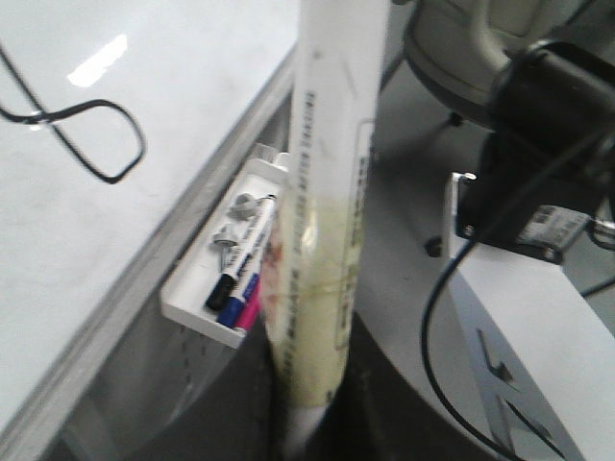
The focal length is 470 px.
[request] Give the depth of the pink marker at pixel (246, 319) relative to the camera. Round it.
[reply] 41 cm
